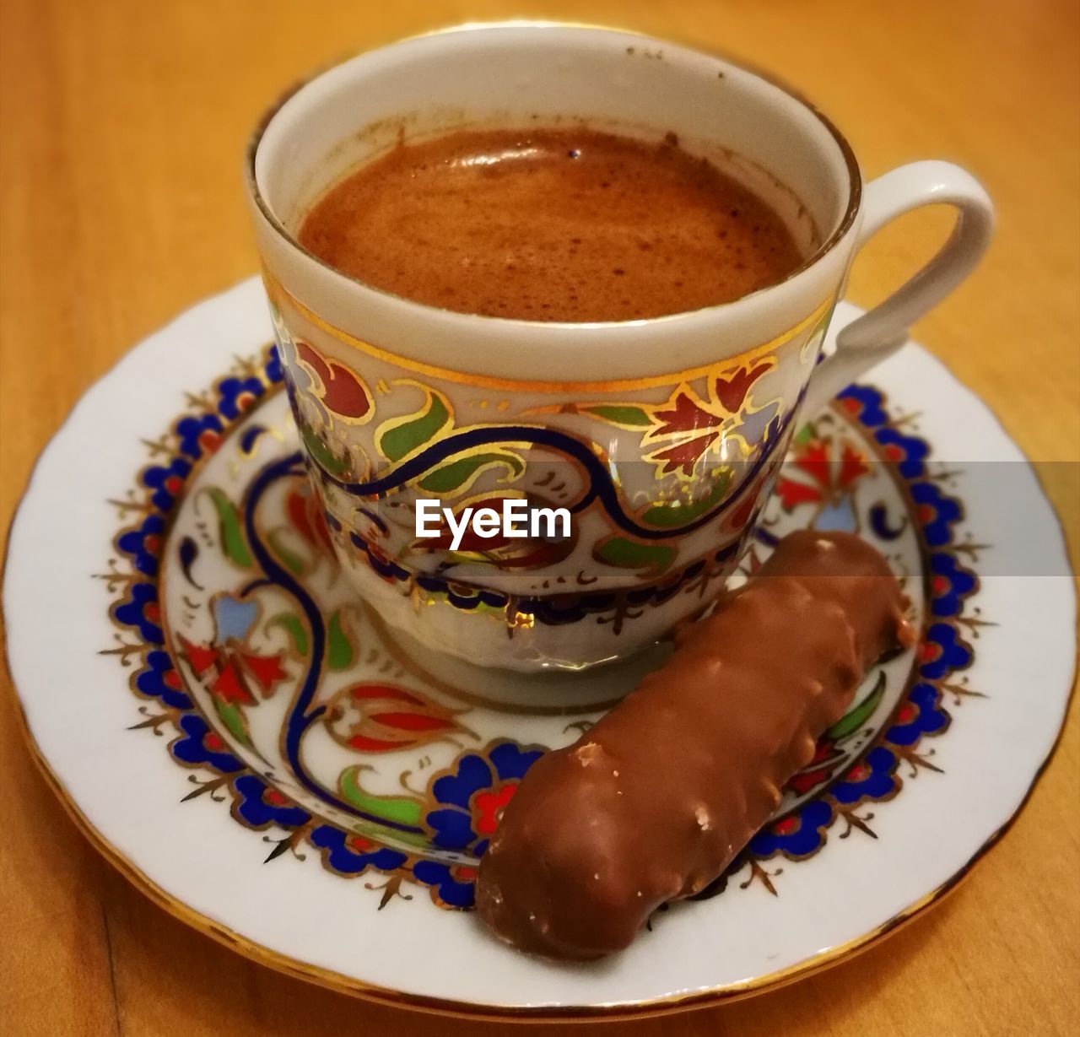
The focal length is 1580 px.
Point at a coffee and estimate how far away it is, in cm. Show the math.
Location: (548, 227)
Edge pixels: (303, 218), (795, 244)
Apparent size = sqrt((795 - 303)^2 + (244 - 218)^2) = 493 px
Real size: about 6.0 cm
Depth = focal length * real size / apparent size = 1580 * 6.0 / 493 = 19.2 cm
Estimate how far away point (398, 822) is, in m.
0.165
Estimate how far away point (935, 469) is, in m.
0.202
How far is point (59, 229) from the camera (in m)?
0.252
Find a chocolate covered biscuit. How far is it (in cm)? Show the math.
Location: (690, 754)
Edge pixels: (505, 939), (882, 559)
Apparent size = sqrt((882 - 505)^2 + (939 - 559)^2) = 535 px
Real size: about 5.2 cm
Depth = focal length * real size / apparent size = 1580 * 5.2 / 535 = 15.4 cm
